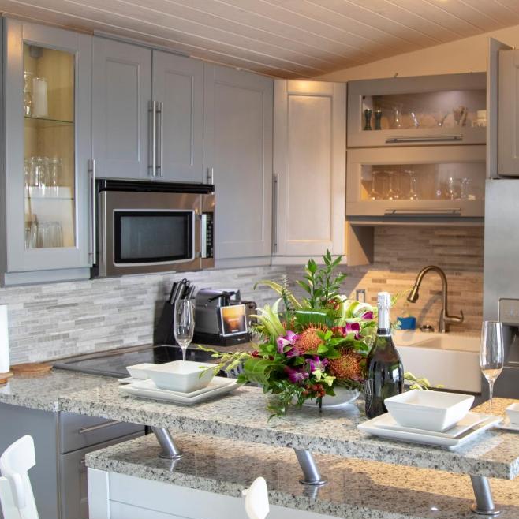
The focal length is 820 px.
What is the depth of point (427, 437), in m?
1.738
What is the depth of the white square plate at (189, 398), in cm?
212.3
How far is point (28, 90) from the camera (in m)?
3.219
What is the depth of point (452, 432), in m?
1.743
